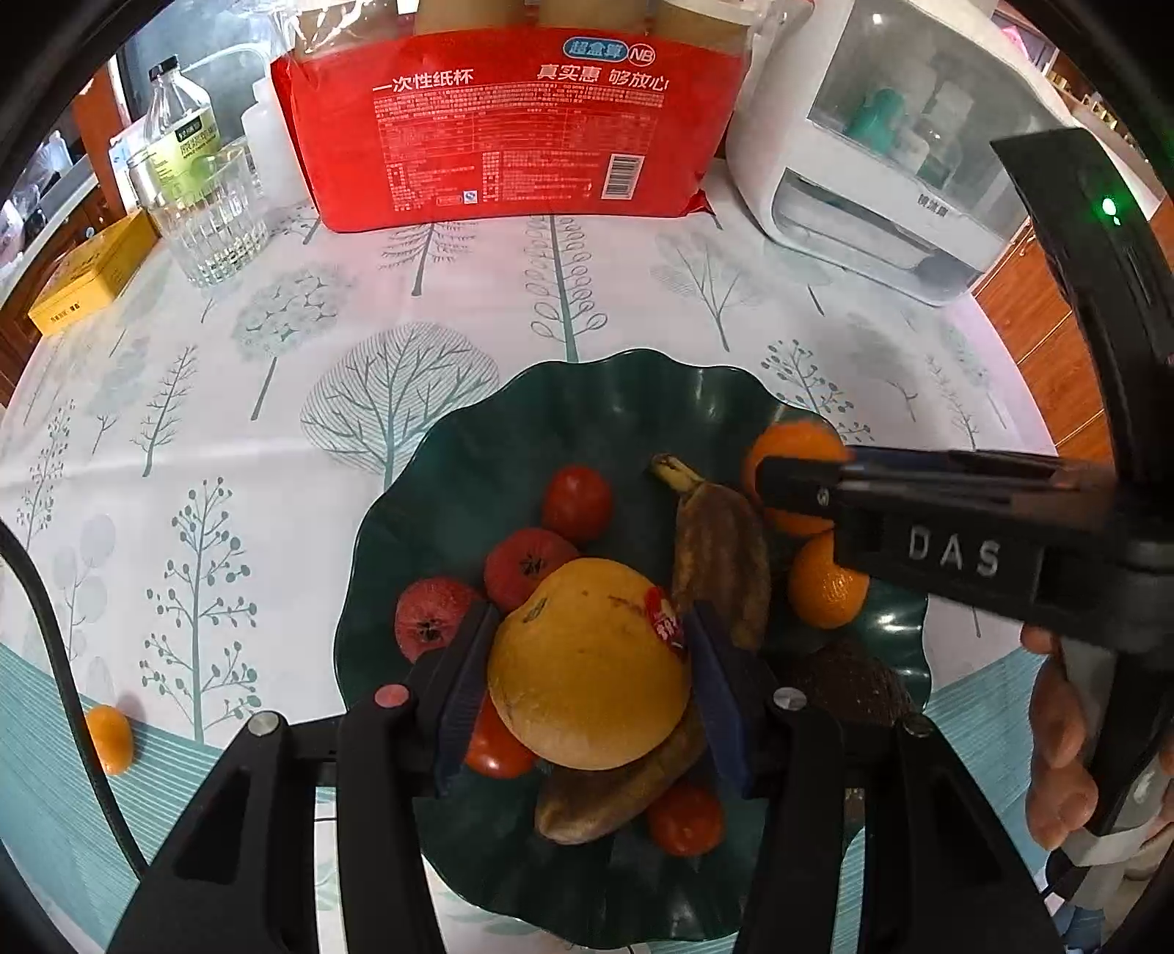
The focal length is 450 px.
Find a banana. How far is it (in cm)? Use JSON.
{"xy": [719, 558], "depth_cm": 14.5}
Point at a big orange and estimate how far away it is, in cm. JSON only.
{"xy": [825, 594], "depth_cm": 15.2}
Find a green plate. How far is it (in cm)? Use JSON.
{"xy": [475, 481], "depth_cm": 17.0}
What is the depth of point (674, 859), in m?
0.126
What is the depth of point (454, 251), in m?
0.248
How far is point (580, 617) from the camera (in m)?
0.096
